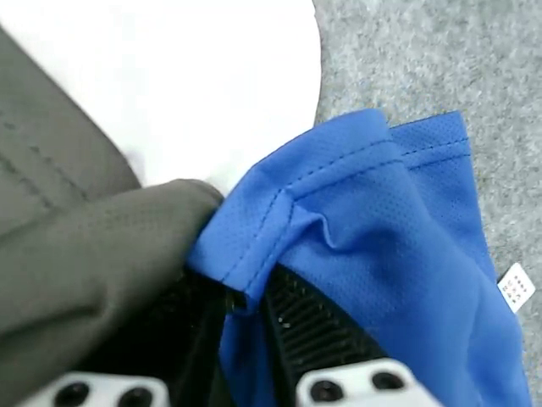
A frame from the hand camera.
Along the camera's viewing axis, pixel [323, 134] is 12.3 centimeters out.
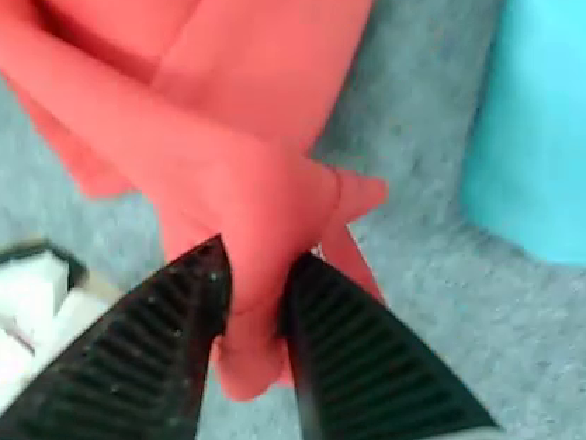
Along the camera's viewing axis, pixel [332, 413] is 9.1 centimeters out.
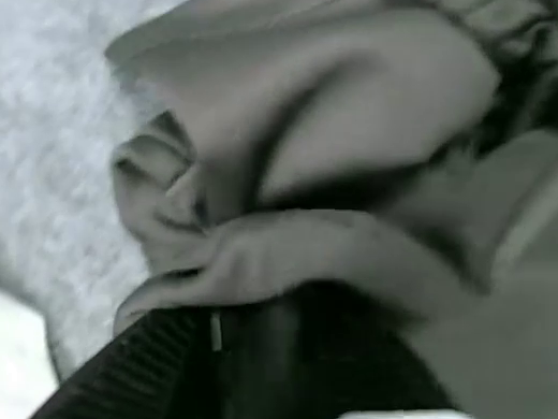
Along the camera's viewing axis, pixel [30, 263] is 11.3 centimeters out.
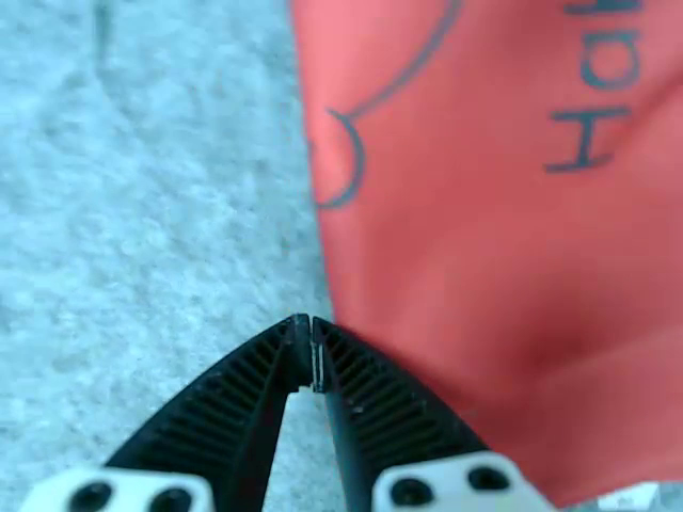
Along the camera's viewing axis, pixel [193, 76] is 12.6 centimeters out.
